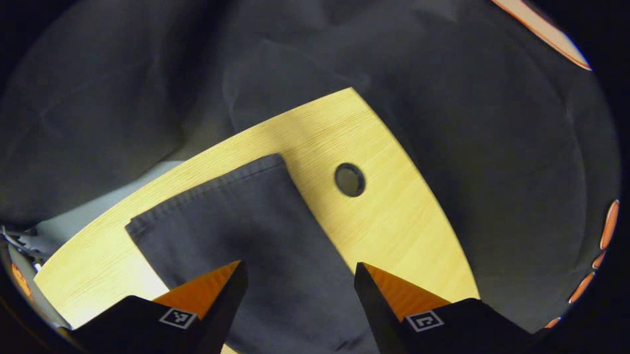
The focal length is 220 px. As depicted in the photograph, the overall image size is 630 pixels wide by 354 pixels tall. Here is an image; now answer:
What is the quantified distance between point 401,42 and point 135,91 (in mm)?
622

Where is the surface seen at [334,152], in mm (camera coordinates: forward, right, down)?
(333, 31, -43)

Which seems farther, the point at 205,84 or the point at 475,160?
the point at 205,84

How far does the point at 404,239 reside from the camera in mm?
336

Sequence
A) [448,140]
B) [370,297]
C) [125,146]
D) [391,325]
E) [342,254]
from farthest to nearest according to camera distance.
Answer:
[125,146], [448,140], [342,254], [370,297], [391,325]

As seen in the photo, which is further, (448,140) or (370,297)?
(448,140)

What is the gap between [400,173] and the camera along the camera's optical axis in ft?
1.250

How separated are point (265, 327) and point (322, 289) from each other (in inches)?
3.90

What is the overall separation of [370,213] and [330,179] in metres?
0.089

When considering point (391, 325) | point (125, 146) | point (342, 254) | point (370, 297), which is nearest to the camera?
point (391, 325)

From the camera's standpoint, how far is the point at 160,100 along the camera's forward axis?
451mm

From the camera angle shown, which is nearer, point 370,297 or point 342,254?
point 370,297

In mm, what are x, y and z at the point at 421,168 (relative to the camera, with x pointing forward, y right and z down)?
(441, 244, -24)

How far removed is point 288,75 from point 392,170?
1.304ft

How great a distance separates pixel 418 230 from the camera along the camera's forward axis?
35.6 cm

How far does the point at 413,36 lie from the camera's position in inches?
11.16

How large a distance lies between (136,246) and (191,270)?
0.079 m

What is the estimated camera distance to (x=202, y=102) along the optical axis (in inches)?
23.86

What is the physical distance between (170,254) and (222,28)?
55.2 centimetres

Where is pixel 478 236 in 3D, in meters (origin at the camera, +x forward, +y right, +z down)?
(0.363, 0.378, 0.150)

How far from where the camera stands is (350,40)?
0.377 m

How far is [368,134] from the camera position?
380 mm

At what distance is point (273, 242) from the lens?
246 millimetres
